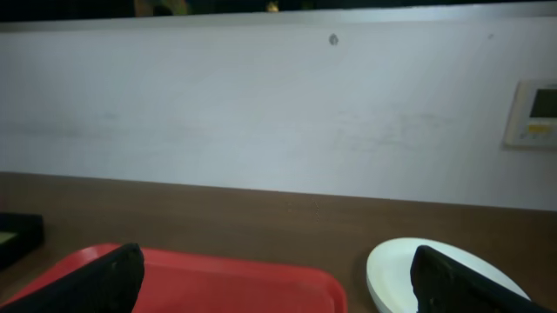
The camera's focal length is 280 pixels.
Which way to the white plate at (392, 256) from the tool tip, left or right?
Right, judging by the image.
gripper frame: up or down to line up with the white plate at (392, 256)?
It's down in the gripper's frame.
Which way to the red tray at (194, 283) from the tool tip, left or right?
Left, judging by the image.
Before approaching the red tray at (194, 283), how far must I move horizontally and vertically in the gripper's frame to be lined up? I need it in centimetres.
The gripper should go 11.5 cm to the left and 25.5 cm down.
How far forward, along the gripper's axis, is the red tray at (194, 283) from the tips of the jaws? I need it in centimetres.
Estimated 21.0 cm.
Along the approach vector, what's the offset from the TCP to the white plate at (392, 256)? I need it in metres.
Close to 0.252 m.
